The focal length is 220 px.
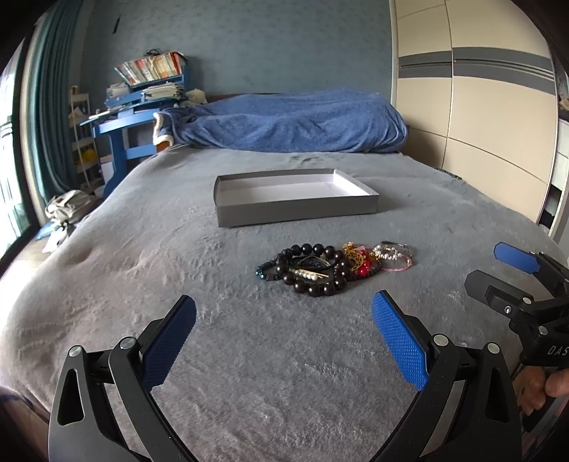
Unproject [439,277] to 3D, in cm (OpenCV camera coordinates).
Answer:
(20.1, 5.5, 23.1)

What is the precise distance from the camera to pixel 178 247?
0.286 metres

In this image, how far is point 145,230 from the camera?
322mm

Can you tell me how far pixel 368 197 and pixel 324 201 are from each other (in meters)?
0.090

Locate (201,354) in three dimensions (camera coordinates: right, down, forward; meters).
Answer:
(-0.068, 0.097, 0.150)

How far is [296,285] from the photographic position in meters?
0.219

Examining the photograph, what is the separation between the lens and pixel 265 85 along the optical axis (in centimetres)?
153.5

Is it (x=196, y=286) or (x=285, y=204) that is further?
(x=285, y=204)

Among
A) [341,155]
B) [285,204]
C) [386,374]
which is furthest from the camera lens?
[341,155]

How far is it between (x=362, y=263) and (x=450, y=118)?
1652 mm

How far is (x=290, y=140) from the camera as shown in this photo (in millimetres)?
1025

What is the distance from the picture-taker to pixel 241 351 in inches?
6.17

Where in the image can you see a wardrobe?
(480, 100)

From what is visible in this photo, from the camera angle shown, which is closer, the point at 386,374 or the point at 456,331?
the point at 386,374

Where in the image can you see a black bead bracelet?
(313, 270)

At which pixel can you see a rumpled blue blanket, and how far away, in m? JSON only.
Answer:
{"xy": [292, 121], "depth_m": 1.023}

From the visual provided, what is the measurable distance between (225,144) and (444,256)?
1.041 m

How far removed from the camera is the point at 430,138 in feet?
4.462

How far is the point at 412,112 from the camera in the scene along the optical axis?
1494 mm

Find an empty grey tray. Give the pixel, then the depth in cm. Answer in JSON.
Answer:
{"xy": [295, 210], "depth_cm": 34.4}

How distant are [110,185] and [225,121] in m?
1.254
